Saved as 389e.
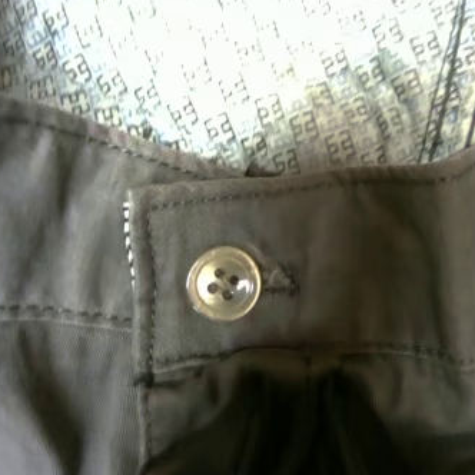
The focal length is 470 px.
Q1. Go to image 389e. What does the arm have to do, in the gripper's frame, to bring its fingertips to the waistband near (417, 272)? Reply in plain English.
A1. 2.5 centimeters right, 2.3 centimeters up and 1.2 centimeters forward.

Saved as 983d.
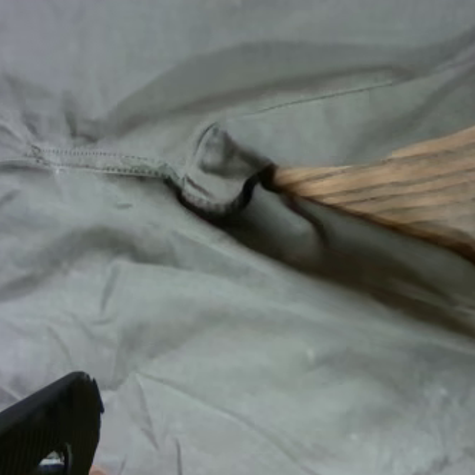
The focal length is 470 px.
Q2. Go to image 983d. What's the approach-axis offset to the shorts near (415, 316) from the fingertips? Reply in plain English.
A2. 9.2 centimeters from the fingertips.

